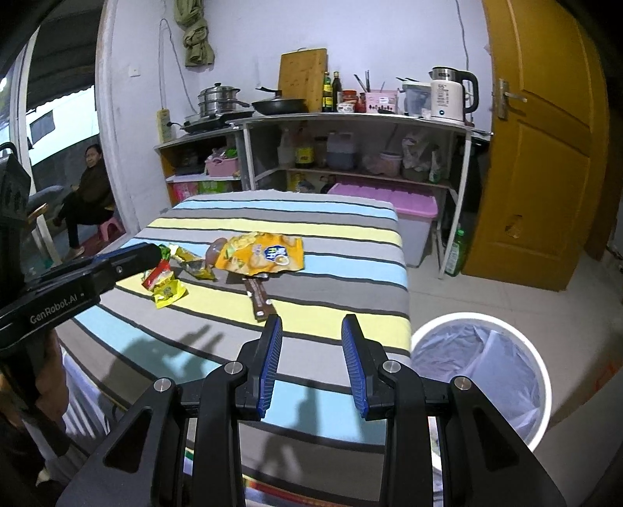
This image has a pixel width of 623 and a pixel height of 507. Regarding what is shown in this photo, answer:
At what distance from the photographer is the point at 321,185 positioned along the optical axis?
4.578 ft

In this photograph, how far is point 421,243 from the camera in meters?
1.03

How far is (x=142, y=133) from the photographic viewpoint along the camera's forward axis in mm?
1056

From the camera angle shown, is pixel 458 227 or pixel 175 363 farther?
pixel 458 227

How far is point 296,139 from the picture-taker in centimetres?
123.3

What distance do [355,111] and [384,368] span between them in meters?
1.26

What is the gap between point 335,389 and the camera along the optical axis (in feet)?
0.62

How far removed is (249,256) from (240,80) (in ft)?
5.23

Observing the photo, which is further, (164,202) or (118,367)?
(164,202)

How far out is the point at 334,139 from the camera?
1157mm

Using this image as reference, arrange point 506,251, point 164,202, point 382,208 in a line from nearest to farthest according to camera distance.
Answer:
point 382,208 < point 506,251 < point 164,202

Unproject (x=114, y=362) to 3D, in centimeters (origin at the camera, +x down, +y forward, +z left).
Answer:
(12.1, 19.8, 23.5)

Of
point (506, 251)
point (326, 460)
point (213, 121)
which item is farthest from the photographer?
point (213, 121)

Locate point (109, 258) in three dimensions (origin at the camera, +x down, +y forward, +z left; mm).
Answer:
(-2, 116, 131)

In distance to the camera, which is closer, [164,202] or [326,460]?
[326,460]

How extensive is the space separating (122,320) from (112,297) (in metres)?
0.08

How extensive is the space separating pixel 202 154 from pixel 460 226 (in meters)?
1.53

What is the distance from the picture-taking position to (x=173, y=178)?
1.35 metres

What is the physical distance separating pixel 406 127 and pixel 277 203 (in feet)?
3.09

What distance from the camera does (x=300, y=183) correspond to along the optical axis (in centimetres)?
142.0

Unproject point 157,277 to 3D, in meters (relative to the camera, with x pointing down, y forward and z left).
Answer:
(0.022, 0.291, 0.215)

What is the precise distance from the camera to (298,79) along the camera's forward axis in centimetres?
109.7

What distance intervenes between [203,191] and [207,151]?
258mm
